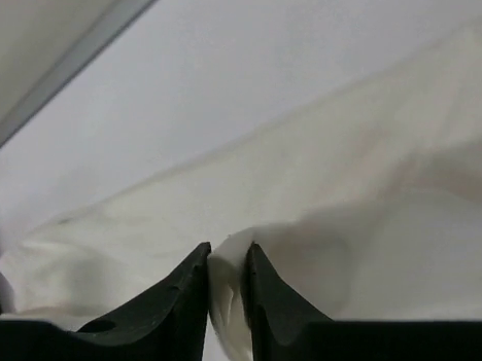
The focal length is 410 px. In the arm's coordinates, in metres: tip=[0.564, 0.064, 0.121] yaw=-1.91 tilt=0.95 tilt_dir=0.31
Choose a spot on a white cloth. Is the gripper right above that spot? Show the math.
White cloth: at (463, 120)
Spot straight below the gripper: (353, 211)
Error right in the image ≈ 0.052 m
Error up in the image ≈ 0.049 m
Image right, in the arm's axes = (cos(yaw), sin(yaw)) = (cos(-1.91), sin(-1.91)) = (-0.333, -0.943)
Image up, in the arm's axes = (-sin(yaw), cos(yaw)) = (0.943, -0.333)
Move = error right * image right + error up * image up = 0.052 * (-0.333, -0.943) + 0.049 * (0.943, -0.333) = (0.029, -0.065) m
Goal = tip + move = (0.564, 0.064) + (0.029, -0.065) = (0.593, -0.001) m
Length of the move = sqrt(0.029^2 + (-0.065)^2) = 0.071 m
Lined up (within 0.02 m)? 0.071 >= 0.02, so no
